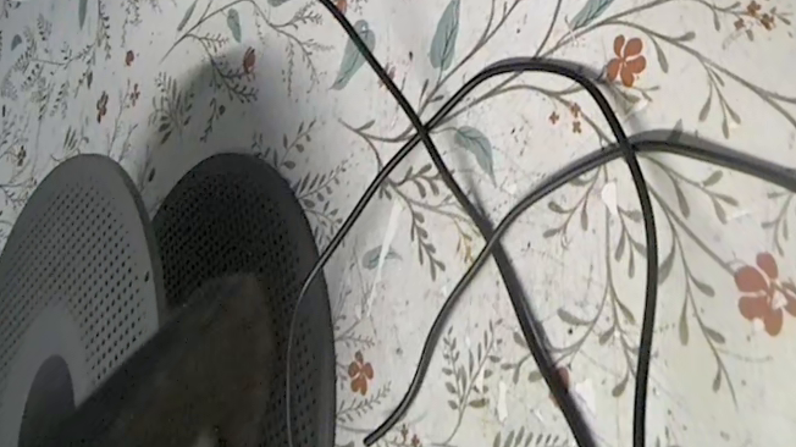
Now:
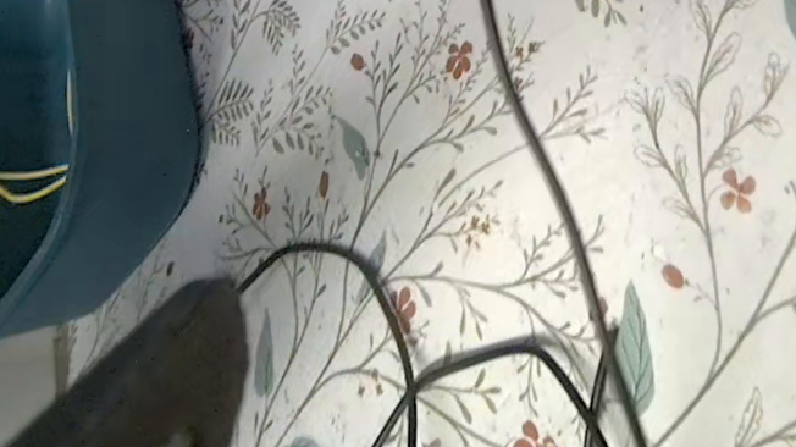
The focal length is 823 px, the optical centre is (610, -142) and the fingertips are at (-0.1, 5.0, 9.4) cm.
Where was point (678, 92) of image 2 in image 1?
out of view
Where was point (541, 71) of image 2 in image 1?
out of view
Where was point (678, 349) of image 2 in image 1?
out of view
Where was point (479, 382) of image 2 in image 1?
[710, 182]
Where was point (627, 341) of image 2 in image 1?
out of view
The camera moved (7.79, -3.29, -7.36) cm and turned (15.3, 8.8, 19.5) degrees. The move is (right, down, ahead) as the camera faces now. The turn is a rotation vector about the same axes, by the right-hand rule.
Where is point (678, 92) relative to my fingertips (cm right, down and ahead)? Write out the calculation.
Match in image 1: out of view, so can't triangulate
Depth ≈ 26.2 cm
Right of the camera ≈ 2.2 cm
Down from the camera ≈ 7.0 cm
From the fingertips = (right, down, depth) − fingertips = (2.2, 7.0, 26.2) − (-0.1, 5.0, 9.4) = (2.3, 2.0, 16.8) cm
Between the fingers? no
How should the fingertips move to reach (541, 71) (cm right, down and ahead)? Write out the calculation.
Match in image 1: out of view, so can't triangulate
Depth ≈ 29.8 cm
Right of the camera ≈ -2.5 cm
Down from the camera ≈ 7.2 cm
From the fingertips = (right, down, depth) − fingertips = (-2.5, 7.2, 29.8) − (-0.1, 5.0, 9.4) = (-2.4, 2.2, 20.4) cm
Between the fingers? no
